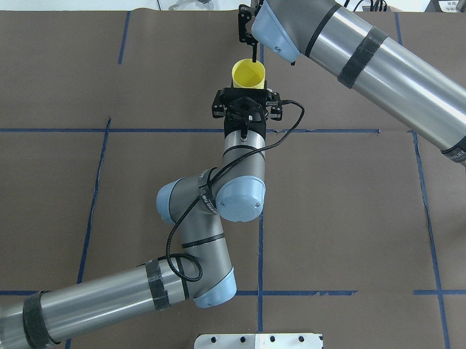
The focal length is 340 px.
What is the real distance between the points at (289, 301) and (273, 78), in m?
0.578
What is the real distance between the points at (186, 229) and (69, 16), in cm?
85.4
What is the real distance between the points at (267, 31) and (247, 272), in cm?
52.5
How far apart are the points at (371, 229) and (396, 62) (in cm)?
49.1
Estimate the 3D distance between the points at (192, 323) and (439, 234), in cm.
59.2
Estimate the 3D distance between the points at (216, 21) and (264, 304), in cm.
80.0
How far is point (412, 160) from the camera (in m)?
0.870
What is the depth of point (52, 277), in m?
0.764
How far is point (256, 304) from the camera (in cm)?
74.7
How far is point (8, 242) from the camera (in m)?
0.790
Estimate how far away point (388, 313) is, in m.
0.743
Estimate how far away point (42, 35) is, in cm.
100.0
